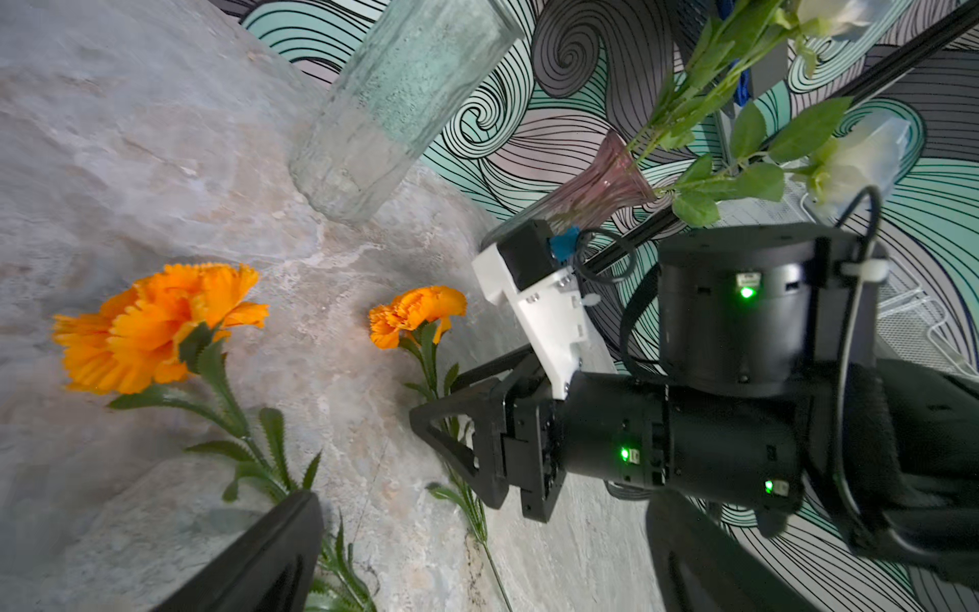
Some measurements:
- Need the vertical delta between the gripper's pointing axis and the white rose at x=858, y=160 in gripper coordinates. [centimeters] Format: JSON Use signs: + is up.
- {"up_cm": 6.3}
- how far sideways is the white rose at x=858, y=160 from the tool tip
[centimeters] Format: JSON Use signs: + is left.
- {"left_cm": -33.7}
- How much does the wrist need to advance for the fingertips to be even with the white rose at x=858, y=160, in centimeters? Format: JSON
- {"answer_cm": 27.0}
